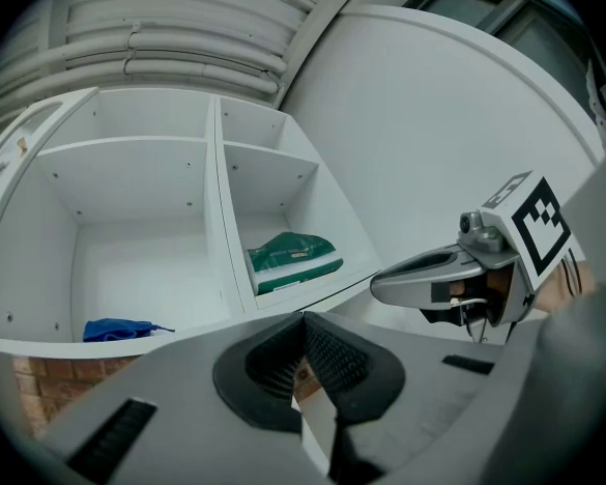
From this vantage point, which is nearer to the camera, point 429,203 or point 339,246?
point 339,246

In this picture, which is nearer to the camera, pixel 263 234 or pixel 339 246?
pixel 339 246

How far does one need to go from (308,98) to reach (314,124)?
0.257 meters

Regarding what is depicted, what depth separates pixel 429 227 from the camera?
18.69 inches

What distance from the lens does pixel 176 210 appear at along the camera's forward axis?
1.146 ft

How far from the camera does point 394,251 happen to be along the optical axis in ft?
1.962

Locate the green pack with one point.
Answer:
[292,260]

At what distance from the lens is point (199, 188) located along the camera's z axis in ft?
1.055

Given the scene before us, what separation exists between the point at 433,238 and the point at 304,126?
1.036 metres

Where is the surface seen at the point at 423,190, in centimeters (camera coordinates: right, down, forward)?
(44.2, -18.9, 47.2)

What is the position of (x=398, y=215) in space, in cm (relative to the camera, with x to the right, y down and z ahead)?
(38.4, -10.8, 56.5)

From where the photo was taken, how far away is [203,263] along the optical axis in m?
0.373

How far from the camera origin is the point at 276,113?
475 mm

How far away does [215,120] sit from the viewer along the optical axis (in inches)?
10.88

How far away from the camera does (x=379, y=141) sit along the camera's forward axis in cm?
56.6

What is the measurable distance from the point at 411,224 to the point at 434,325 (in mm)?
416

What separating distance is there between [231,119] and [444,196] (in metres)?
0.793

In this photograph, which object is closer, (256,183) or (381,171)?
(256,183)
